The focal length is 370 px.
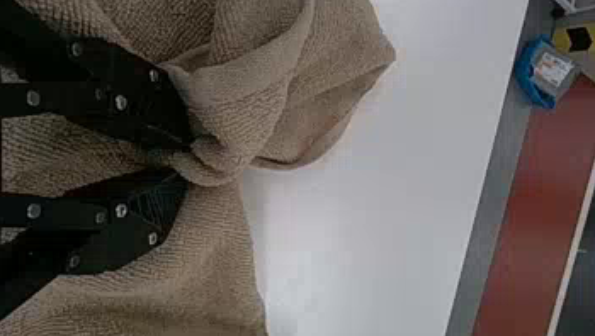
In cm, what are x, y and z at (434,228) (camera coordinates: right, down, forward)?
(11.6, 5.1, 31.0)

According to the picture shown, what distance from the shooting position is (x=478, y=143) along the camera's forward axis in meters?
0.317

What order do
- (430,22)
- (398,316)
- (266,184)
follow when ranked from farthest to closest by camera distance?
(398,316), (430,22), (266,184)

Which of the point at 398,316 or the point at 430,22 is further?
the point at 398,316

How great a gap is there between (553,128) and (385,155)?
79.84 inches

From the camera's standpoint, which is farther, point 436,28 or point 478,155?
point 478,155

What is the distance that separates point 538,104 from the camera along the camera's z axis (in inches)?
68.22

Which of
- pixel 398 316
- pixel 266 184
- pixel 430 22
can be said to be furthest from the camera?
pixel 398 316

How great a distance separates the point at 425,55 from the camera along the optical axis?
27.0 centimetres

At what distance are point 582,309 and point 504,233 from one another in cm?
121.6

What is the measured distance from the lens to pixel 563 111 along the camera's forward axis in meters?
1.868

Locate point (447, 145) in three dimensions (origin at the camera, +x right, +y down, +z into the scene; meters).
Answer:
(0.124, -0.019, 0.299)

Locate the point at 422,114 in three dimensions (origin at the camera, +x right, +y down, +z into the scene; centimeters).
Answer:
(9.6, -4.1, 28.0)

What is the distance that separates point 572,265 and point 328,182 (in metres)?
2.629

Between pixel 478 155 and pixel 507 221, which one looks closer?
pixel 478 155

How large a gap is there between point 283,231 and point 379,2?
0.546ft

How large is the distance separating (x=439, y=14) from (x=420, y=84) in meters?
0.054

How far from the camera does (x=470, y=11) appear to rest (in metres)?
0.282

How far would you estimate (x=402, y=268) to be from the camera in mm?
301

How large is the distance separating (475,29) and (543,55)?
1.681 metres

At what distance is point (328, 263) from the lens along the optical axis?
0.265m

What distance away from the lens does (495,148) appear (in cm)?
163.4

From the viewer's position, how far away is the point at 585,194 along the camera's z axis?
214.2 cm
